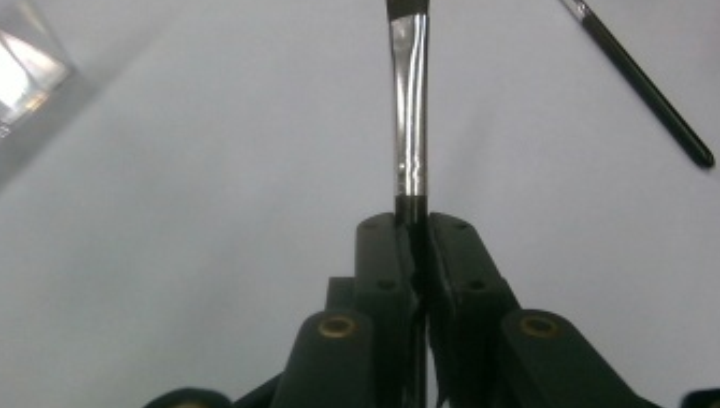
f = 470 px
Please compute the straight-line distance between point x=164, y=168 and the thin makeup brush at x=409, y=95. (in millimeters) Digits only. 138
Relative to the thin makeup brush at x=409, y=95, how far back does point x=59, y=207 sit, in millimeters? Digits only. 93
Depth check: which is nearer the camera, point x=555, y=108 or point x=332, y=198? point x=332, y=198
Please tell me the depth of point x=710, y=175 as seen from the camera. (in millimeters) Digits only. 213
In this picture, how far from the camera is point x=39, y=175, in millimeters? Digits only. 188
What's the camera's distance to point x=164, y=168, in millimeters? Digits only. 193
